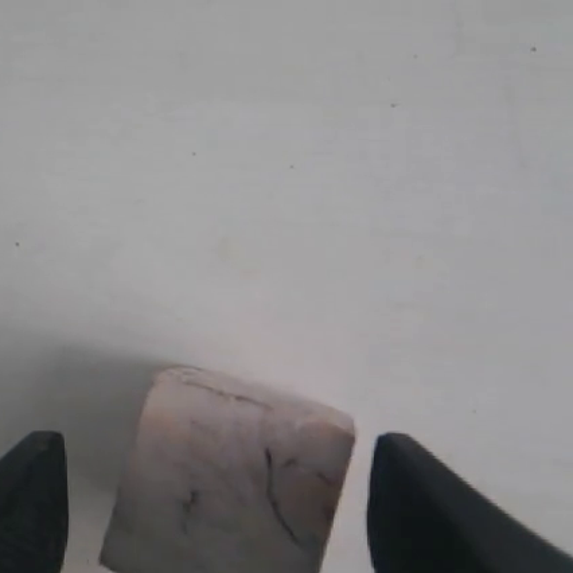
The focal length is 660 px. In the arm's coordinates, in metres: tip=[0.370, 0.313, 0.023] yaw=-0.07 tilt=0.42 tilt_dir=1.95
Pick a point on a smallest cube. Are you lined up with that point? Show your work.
Smallest cube: at (230, 497)
Where the gripper would land: (224, 483)
Gap right in the image ≈ 0.001 m
Gap up in the image ≈ -0.003 m
Image right, in the arm's axes = (cos(yaw), sin(yaw)) = (cos(-0.07), sin(-0.07)) = (0.998, -0.070)
Image up, in the arm's axes = (-sin(yaw), cos(yaw)) = (0.070, 0.998)
Move = gap right × image right + gap up × image up = 0.001 × (0.998, -0.070) + (-0.003) × (0.070, 0.998) = (0.001, -0.003) m
Goal = tip + move = (0.370, 0.313) + (0.001, -0.003) = (0.371, 0.310) m
Length of the move = √(0.001² + (-0.003)²) = 0.003 m
Lined up (within 0.02 m)? 0.003 < 0.02, so yes
